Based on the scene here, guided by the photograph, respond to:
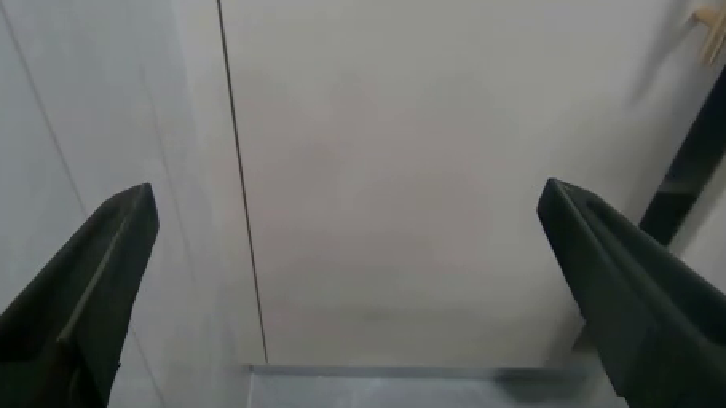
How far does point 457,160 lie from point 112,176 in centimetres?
31.9

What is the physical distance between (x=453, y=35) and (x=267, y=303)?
371 mm

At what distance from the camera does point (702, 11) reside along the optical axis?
16.26 inches

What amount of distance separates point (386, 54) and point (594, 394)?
1.933ft

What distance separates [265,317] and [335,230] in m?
0.17

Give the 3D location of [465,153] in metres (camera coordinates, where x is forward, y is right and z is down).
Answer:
(0.492, 0.093, -0.046)

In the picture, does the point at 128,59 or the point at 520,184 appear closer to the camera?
the point at 128,59

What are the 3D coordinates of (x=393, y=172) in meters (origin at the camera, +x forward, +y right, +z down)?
(0.501, 0.027, -0.029)

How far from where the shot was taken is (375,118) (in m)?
0.46

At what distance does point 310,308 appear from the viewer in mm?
629

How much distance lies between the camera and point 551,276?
60.7 centimetres

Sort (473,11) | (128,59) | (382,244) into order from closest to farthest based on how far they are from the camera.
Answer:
1. (128,59)
2. (473,11)
3. (382,244)

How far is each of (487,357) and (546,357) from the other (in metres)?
0.08

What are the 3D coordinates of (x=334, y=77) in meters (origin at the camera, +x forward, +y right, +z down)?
(0.433, -0.025, -0.105)

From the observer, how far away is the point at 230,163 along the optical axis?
48.0 centimetres

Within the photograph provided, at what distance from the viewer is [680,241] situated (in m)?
0.58

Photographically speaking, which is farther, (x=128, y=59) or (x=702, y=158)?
(x=702, y=158)

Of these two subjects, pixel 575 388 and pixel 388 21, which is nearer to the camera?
pixel 388 21

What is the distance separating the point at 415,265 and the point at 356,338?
151 millimetres

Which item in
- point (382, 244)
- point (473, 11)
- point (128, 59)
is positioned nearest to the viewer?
point (128, 59)

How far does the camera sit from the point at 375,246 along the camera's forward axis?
565mm

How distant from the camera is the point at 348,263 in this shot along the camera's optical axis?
1.912 feet

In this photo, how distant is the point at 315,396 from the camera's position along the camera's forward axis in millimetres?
697
